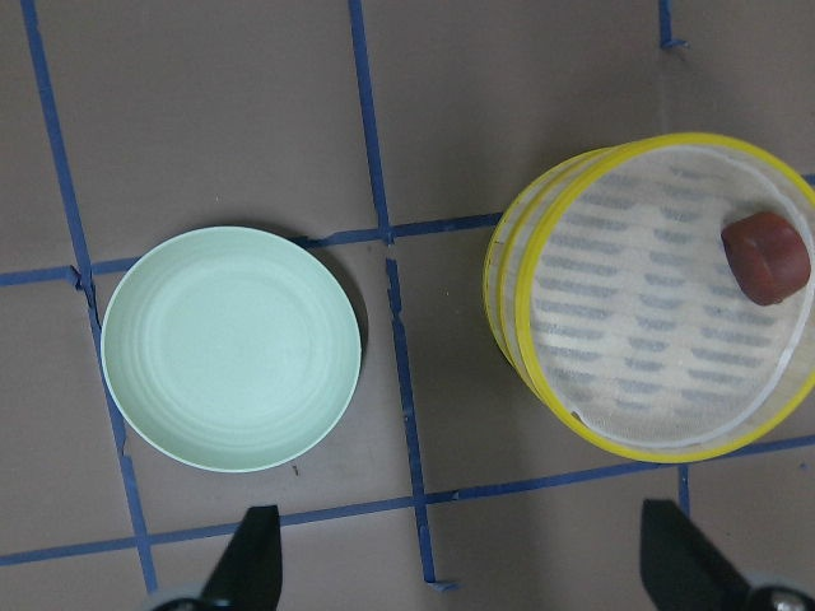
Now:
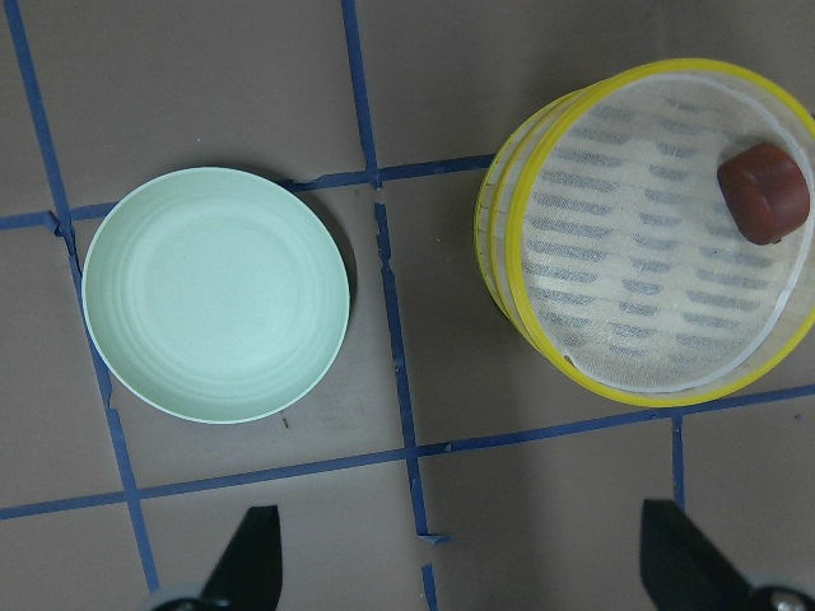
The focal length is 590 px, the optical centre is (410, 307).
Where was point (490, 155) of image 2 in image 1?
[499, 214]
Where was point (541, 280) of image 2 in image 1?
[549, 338]
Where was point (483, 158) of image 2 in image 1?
[491, 216]
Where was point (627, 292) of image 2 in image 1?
[632, 349]
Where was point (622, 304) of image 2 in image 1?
[627, 361]
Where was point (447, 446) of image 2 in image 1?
[455, 494]
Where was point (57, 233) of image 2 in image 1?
[78, 287]
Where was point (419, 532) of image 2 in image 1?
[427, 580]
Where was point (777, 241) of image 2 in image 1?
[779, 302]
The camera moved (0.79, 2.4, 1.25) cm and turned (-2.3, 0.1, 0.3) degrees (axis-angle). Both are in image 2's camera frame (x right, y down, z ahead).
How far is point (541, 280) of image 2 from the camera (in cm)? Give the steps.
In image 1: (549, 338)
Lens distortion: small
Corrected for the turn = (549, 338) rotated by (2.3, -0.1, -0.3) degrees = (548, 314)
Disparity in y = 314 - 280 = 34 px
Pixels from centre = 314 - 307 = 7 px
Depth = (focal length × move down - pixels from centre × move ahead) / disparity = (590 × 2.4 - 7 × 1.25) / 34 = (1416 - 8.75) / 34 = 1407.25 / 34 = 41.4 cm
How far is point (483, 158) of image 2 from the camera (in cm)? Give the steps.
In image 1: (491, 216)
Lens distortion: small
Corrected for the turn = (491, 216) rotated by (2.3, -0.1, -0.3) degrees = (490, 191)
Disparity in y = 191 - 158 = 33 px
Pixels from centre = 191 - 307 = -116 px
Depth = (focal length × move down - pixels from centre × move ahead) / disparity = (590 × 2.4 - (-116) × 1.25) / 33 = (1416 - (-145)) / 33 = 1561 / 33 = 47.3 cm
